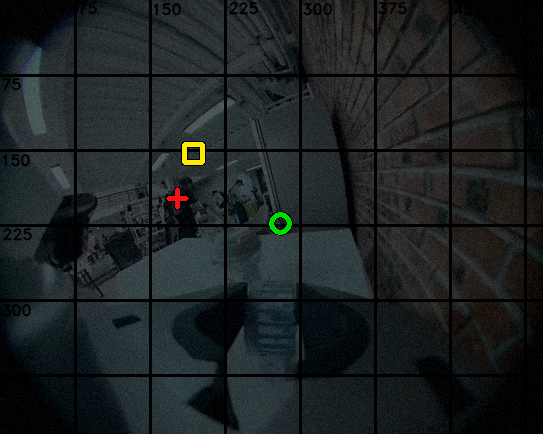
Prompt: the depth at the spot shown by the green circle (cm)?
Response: About 102.2 cm.

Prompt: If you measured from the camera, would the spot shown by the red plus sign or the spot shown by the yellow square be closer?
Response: The spot shown by the red plus sign.

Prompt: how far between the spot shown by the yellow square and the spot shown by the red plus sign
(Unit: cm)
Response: About 338.5 cm.

